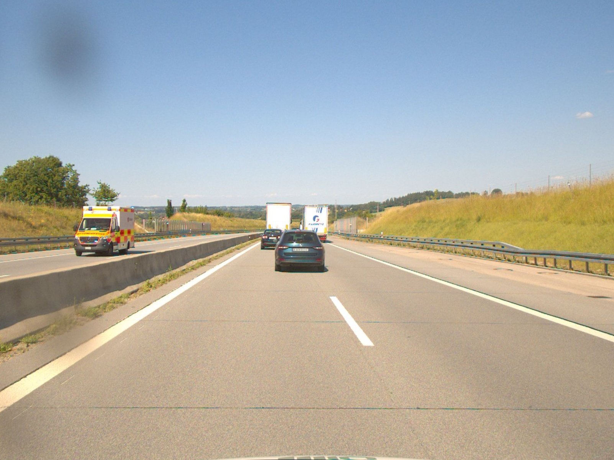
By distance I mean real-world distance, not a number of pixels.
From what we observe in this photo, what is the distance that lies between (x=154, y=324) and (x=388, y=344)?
3.85m

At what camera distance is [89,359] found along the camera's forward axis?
7143 mm

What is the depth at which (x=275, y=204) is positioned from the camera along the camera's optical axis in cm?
6376

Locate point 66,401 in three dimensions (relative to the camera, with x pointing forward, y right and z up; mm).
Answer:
(5376, -2098, -1429)

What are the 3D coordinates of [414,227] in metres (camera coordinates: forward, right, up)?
(63.37, 10.92, 0.23)

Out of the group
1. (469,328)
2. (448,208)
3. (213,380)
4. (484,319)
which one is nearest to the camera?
(213,380)

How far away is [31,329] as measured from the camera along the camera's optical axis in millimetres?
8560

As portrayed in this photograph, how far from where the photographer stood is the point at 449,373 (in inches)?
265

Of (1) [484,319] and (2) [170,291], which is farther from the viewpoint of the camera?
(2) [170,291]

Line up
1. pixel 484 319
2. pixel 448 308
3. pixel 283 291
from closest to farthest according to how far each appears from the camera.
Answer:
pixel 484 319 → pixel 448 308 → pixel 283 291

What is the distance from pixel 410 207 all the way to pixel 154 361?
240 ft

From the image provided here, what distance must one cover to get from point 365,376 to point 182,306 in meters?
6.27

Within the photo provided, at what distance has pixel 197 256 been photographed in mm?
26278

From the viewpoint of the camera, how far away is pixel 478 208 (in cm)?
5041

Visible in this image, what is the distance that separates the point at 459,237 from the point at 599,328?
3719cm

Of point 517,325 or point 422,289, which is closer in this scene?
point 517,325

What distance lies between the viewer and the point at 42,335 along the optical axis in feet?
27.3

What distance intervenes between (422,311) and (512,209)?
3287cm

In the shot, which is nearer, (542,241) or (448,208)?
(542,241)

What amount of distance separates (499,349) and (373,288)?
8059mm

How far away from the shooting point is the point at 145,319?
10368 mm

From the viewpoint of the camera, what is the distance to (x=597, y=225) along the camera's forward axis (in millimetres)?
28586

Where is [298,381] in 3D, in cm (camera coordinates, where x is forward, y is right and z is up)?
(628, -8, -147)
